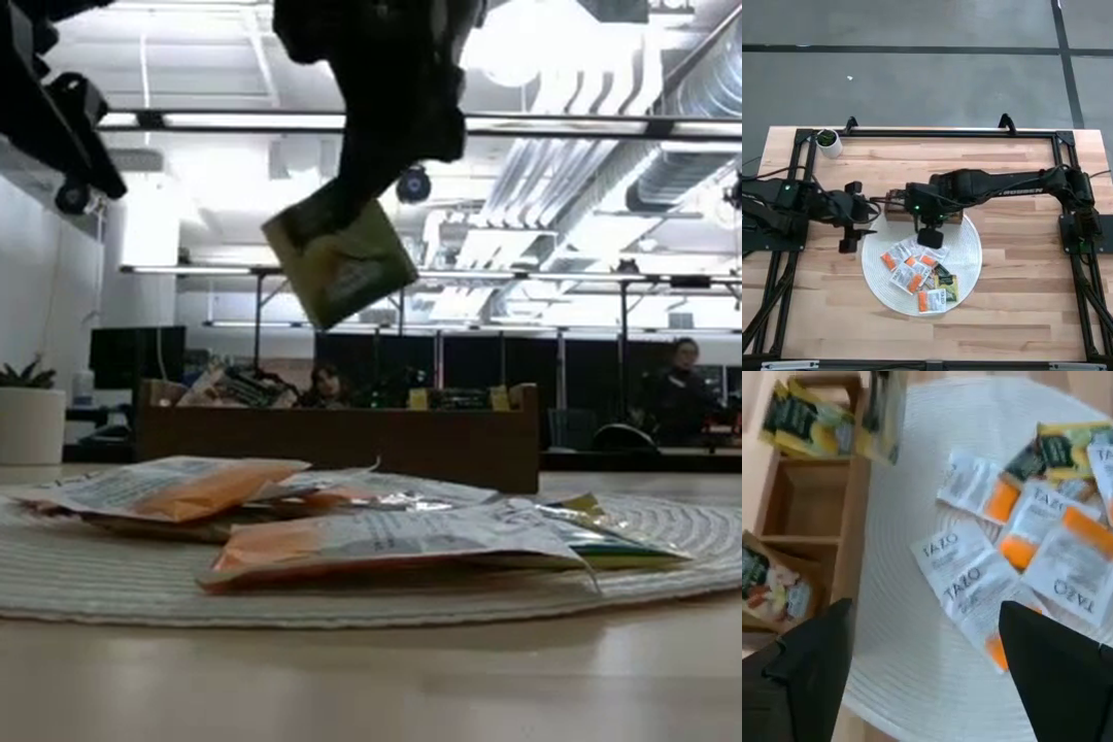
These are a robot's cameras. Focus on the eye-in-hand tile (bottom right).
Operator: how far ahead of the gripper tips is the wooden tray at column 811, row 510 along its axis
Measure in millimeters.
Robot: around 208 millimeters
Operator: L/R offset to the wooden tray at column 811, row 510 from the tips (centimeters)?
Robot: 9.7 centimeters left
